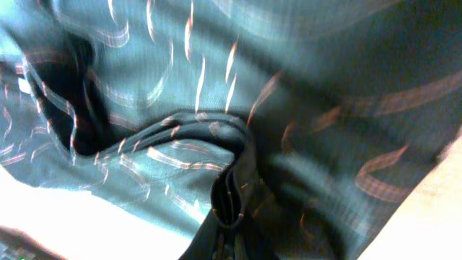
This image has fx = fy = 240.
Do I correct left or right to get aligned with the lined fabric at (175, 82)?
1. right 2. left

2

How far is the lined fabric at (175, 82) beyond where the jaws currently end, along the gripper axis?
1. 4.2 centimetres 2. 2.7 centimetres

1

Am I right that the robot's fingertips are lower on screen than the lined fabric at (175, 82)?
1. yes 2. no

1

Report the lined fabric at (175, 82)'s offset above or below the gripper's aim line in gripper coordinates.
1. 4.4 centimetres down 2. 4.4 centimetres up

2

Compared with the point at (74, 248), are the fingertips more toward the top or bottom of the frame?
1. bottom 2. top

2

